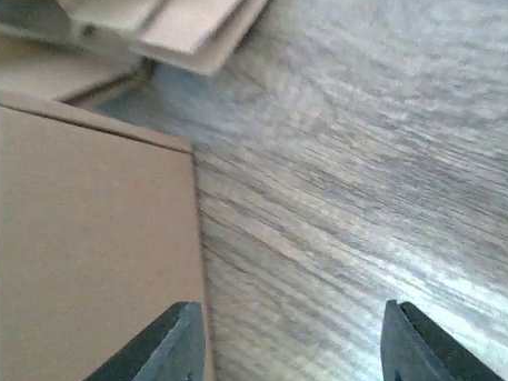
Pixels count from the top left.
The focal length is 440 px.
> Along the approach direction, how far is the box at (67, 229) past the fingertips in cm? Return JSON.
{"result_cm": 3.7}
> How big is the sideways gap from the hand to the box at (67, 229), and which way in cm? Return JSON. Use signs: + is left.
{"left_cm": 6.7}
